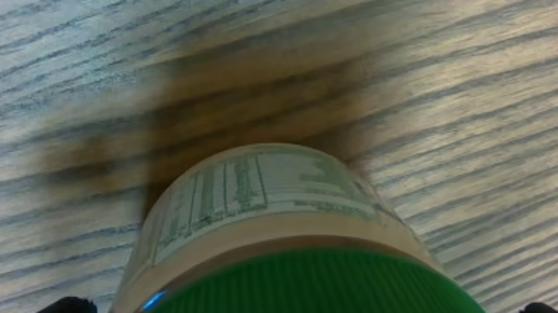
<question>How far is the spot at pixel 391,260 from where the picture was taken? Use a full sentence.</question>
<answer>Relative to the camera, the spot at pixel 391,260 sits at a depth of 74 millimeters.</answer>
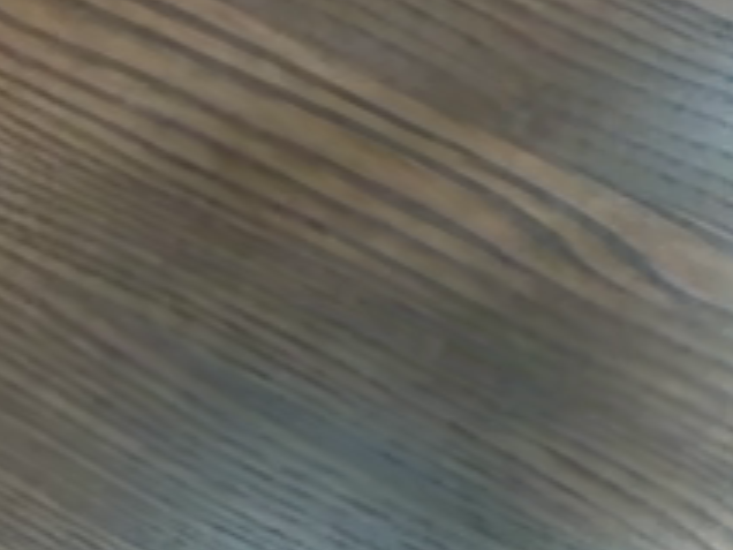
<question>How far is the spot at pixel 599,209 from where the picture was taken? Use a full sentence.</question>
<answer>Relative to the camera, the spot at pixel 599,209 sits at a depth of 229 millimeters.</answer>
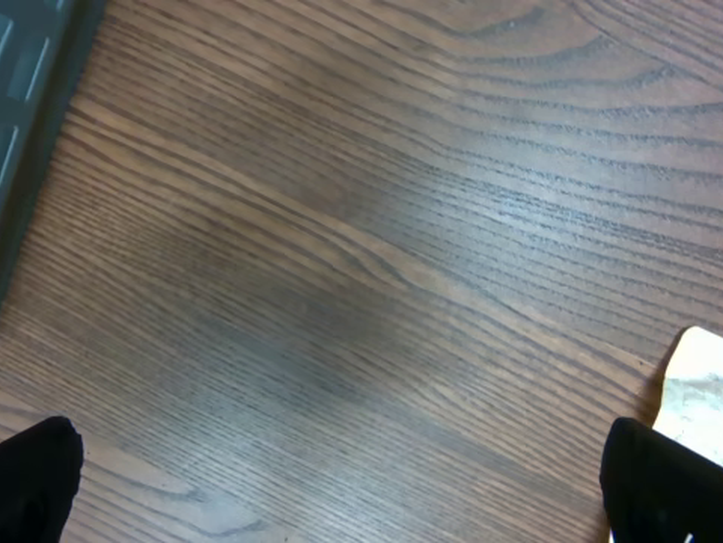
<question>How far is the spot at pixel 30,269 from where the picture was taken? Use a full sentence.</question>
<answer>Relative to the camera, the spot at pixel 30,269 sits at a depth of 240 millimeters.</answer>
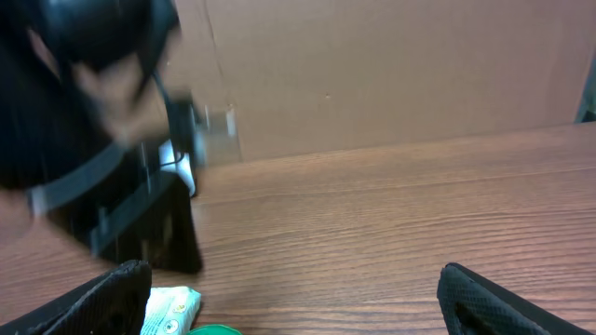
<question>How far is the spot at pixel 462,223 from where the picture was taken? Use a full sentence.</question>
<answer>Relative to the camera, the spot at pixel 462,223 sits at a depth of 373 millimeters.</answer>
